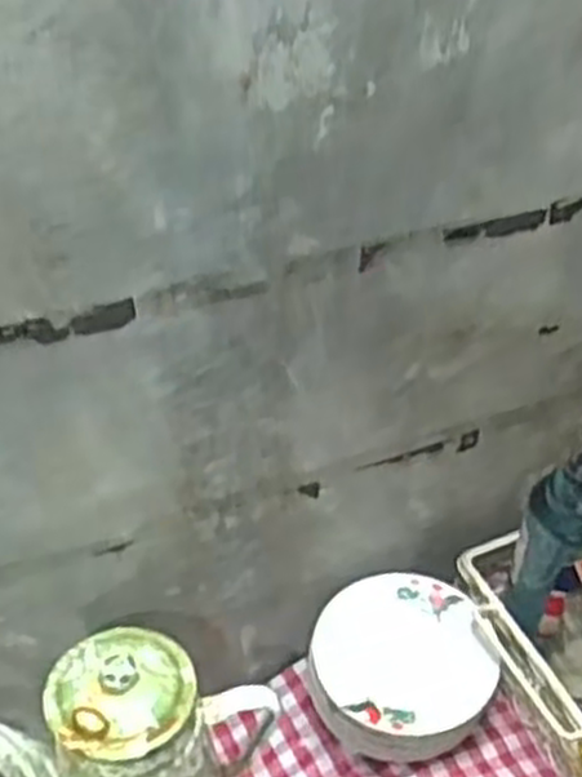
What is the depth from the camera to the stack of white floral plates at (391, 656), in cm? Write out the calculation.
Opposite edges: (306, 667), (500, 667)
True size across the view ≈ 16.1 cm
Size in pixels = 500 - 306 = 194 px
Focal length ≈ 970 px
Distance from the camera = focal length · true size / size in pixels = 970 · 16.1 / 194 = 80.5 cm
